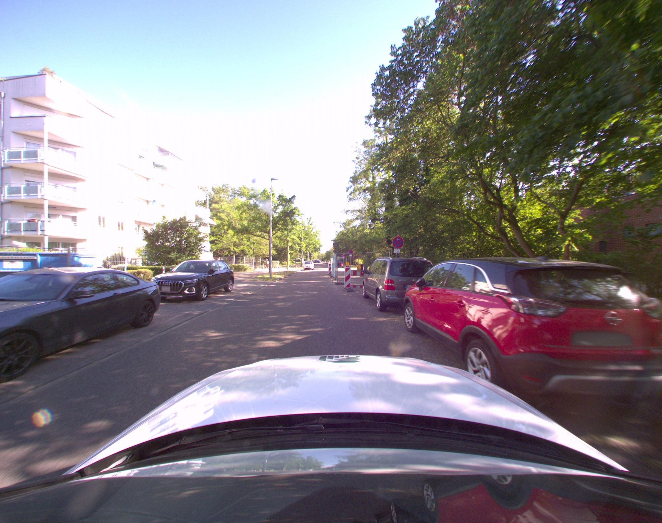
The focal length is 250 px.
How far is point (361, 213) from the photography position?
2690cm

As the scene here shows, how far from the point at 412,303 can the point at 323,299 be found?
5.15m

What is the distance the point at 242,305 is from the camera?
9099mm

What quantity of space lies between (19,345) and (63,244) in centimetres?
2736

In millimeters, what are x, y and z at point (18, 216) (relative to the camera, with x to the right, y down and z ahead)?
(-25234, -3637, 20825)

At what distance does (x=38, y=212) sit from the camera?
21.5 meters

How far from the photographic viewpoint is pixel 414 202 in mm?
13299

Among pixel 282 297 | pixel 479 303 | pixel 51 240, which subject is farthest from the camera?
pixel 51 240

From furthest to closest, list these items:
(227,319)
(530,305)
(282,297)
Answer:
(282,297) > (227,319) > (530,305)

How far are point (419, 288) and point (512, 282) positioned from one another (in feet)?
6.91

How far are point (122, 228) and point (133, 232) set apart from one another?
124cm

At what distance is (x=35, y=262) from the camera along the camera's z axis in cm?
1116

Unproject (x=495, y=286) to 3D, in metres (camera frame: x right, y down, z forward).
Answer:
(1.84, 0.28, 2.76)

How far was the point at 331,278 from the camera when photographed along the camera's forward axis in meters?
21.3

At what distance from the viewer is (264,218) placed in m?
23.6

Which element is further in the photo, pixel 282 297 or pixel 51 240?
pixel 51 240

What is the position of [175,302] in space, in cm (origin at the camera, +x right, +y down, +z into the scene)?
(-575, 151, 943)

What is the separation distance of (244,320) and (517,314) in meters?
6.05

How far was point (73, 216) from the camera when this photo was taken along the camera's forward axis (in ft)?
75.0

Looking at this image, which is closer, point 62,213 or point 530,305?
point 530,305

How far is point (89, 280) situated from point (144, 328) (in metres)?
1.85

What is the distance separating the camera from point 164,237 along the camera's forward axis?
19786 millimetres

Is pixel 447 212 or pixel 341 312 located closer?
pixel 341 312
